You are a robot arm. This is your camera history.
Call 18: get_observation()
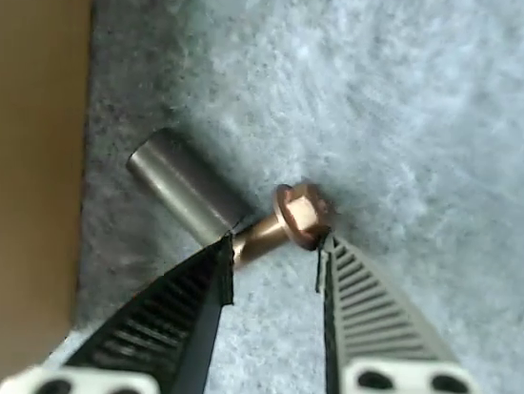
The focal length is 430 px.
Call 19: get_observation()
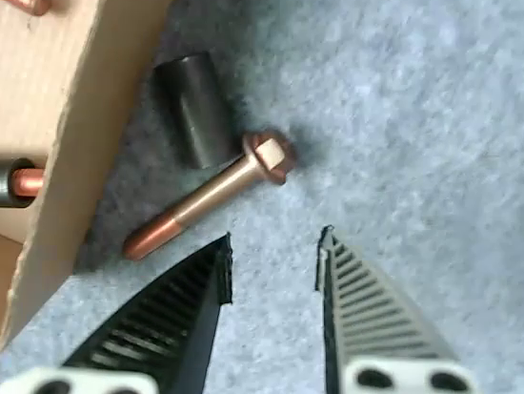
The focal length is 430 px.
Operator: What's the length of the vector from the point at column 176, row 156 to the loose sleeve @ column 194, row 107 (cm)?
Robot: About 2.2 centimeters
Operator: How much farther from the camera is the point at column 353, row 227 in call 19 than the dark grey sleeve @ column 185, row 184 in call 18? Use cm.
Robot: 3.6 centimeters
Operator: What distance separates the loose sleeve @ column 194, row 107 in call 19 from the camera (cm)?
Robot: About 14.0 centimeters
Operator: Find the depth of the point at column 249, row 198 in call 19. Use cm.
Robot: About 15.6 centimeters
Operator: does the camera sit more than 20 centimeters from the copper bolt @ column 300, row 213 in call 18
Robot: No
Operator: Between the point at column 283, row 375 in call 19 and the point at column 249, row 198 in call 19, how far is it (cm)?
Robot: About 8.1 centimeters
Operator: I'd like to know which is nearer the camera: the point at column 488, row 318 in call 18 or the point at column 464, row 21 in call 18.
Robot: The point at column 464, row 21 in call 18
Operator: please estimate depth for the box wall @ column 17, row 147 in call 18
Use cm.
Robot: About 10.8 centimeters
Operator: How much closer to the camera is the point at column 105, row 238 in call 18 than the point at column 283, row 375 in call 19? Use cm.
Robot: 3.3 centimeters
